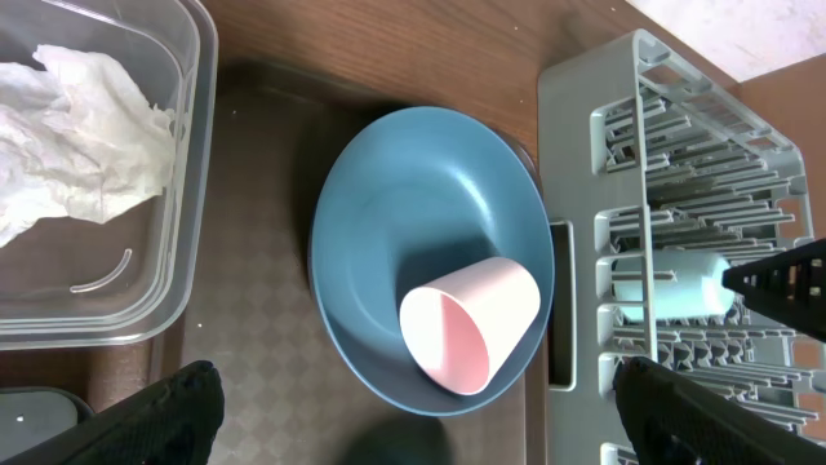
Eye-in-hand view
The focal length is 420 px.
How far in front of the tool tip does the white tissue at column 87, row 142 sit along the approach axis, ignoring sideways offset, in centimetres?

9.0

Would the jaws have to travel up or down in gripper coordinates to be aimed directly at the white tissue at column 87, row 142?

up

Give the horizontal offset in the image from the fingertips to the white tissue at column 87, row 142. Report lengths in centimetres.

12.8 to the left

